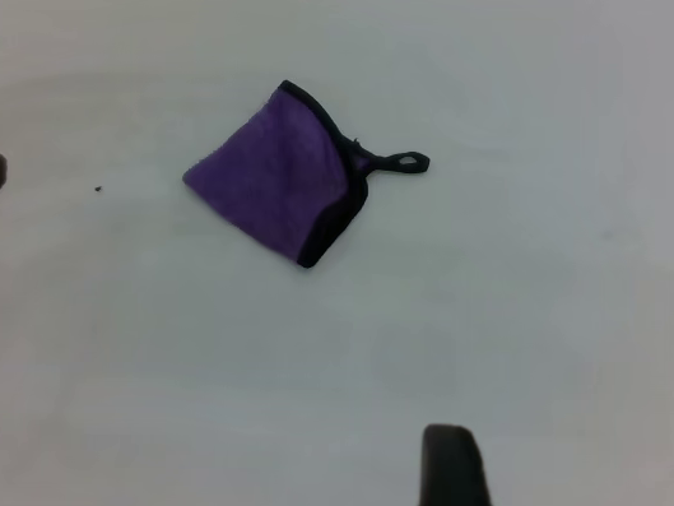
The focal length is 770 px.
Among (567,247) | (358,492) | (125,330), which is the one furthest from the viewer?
(567,247)

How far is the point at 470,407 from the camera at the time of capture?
49.3 cm

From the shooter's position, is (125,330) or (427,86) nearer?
(125,330)

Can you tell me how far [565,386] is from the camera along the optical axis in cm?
50.4

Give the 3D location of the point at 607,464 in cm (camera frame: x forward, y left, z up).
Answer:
(47.8, -16.5, -12.9)

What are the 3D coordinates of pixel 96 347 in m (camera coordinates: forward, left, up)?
(0.503, 0.157, -0.062)

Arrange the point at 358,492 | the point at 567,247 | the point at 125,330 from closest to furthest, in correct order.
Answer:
the point at 358,492 → the point at 125,330 → the point at 567,247

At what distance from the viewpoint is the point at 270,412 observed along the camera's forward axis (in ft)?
1.590

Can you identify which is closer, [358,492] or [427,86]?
[358,492]

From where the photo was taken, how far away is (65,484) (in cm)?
45.5

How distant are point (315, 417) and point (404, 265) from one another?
0.128 metres

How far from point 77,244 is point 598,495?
37.8 cm

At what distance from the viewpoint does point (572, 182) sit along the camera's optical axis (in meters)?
0.592

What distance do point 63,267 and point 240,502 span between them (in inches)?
8.10

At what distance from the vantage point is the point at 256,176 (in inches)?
22.58

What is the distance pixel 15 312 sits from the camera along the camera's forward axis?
1.683 ft

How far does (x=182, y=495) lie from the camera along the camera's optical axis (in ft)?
1.494

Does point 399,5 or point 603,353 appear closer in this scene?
point 603,353

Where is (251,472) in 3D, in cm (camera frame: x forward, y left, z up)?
(46.4, 5.1, -13.2)

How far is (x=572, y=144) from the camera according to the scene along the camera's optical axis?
611 mm

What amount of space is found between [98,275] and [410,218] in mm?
224

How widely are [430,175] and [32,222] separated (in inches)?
11.50

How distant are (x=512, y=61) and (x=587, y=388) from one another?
29.0 centimetres
